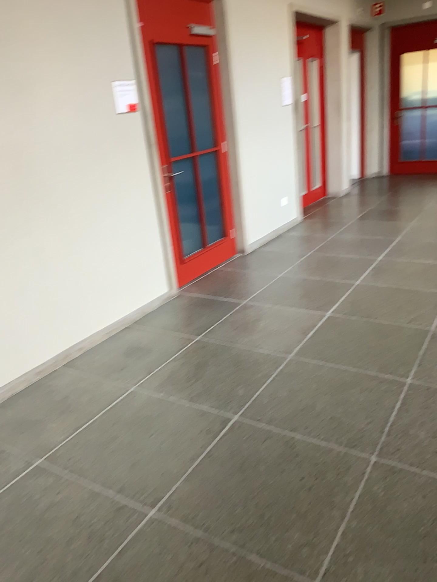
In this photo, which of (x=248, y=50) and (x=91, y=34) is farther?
(x=248, y=50)

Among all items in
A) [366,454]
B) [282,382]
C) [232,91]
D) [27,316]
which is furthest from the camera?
[232,91]

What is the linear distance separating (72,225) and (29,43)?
1.08 metres

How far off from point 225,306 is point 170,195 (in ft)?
3.54

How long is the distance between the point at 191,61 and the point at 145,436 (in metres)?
3.29

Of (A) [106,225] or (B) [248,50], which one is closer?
(A) [106,225]

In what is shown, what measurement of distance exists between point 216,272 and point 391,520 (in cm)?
303

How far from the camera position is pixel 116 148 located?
11.3 feet

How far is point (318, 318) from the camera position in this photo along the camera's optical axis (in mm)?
3502

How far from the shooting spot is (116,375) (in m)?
3.00

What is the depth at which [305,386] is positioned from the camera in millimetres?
2686

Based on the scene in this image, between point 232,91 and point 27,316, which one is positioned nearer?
point 27,316

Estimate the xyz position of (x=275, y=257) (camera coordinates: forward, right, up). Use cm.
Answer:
(488, 56, 32)

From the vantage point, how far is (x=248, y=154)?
4953 millimetres

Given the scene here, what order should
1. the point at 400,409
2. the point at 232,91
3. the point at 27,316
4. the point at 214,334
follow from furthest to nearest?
the point at 232,91, the point at 214,334, the point at 27,316, the point at 400,409

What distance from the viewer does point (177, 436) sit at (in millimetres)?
2383

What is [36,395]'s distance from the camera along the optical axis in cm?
285

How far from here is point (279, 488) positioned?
6.55 feet

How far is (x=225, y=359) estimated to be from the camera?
121 inches

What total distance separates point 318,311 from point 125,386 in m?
1.54

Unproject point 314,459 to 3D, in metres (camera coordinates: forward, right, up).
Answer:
(2.14, 0.42, -0.75)

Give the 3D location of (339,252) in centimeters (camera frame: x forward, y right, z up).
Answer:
(482, 119, 37)

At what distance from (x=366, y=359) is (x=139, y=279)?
1.85 meters
